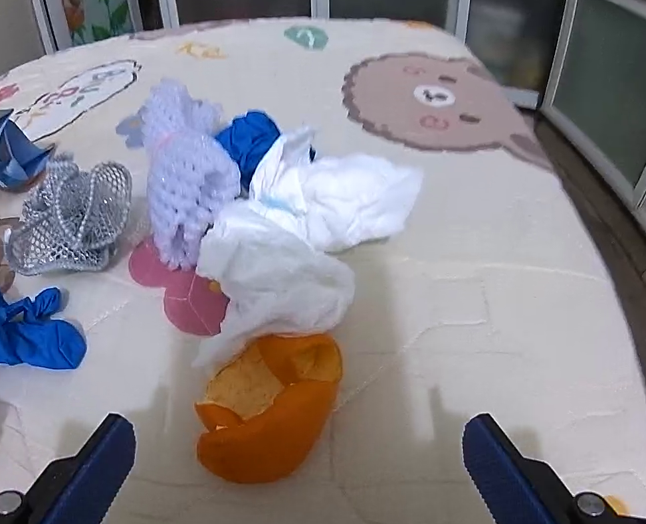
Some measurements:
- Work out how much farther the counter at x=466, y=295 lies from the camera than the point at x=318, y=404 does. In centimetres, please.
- 5.9 centimeters
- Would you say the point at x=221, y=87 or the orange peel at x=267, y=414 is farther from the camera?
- the point at x=221, y=87
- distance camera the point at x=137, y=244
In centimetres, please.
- 21.0 centimeters
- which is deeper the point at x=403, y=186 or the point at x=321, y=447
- the point at x=403, y=186
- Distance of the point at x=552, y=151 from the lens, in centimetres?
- 134.0 centimeters
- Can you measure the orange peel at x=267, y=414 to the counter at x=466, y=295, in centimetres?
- 11.4 centimeters
